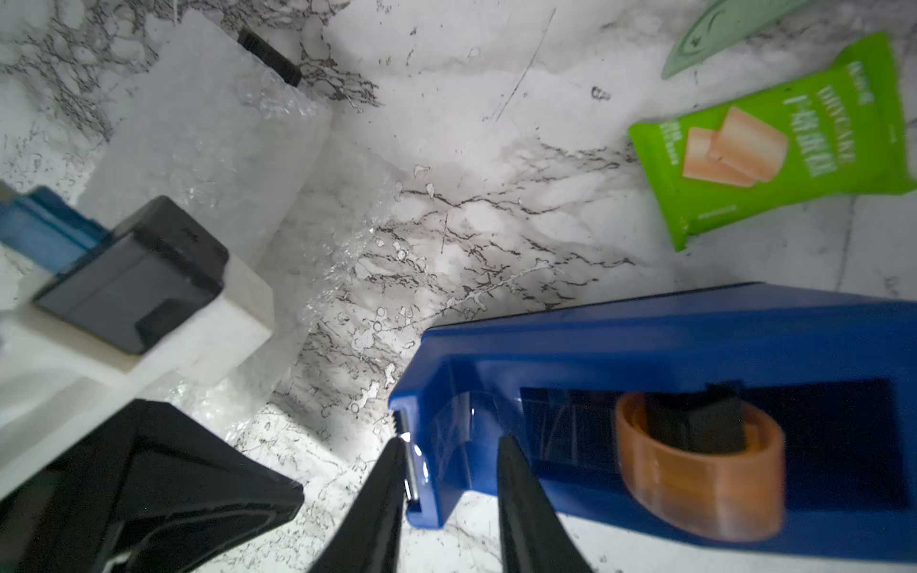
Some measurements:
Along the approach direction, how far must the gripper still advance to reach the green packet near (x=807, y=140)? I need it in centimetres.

6.6 cm in the pointing direction.

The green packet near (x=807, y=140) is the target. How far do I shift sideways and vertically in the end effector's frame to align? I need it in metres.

To center the green packet near (x=807, y=140) on the tool axis, the gripper moves 0.133 m right and 0.077 m up.

